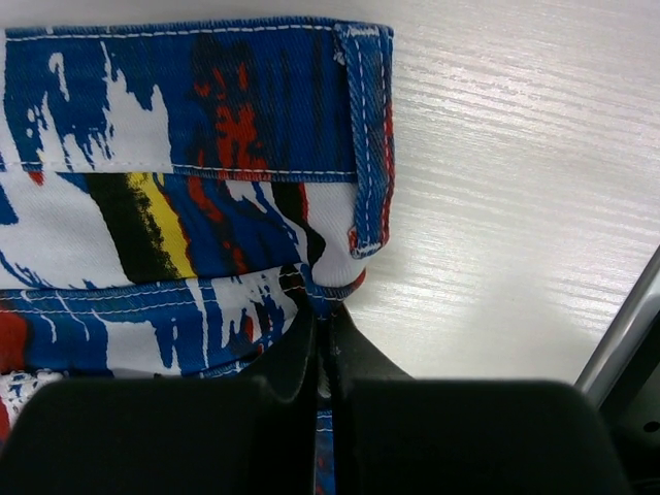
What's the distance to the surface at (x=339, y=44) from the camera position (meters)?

~0.102 m

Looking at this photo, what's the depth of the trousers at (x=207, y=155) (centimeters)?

~11.9 cm

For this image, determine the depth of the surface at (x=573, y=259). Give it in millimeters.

~144 mm

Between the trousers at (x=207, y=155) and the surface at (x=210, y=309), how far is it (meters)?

~0.056 m

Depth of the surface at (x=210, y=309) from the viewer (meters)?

~0.144 m

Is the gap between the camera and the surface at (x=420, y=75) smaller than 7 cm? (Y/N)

N

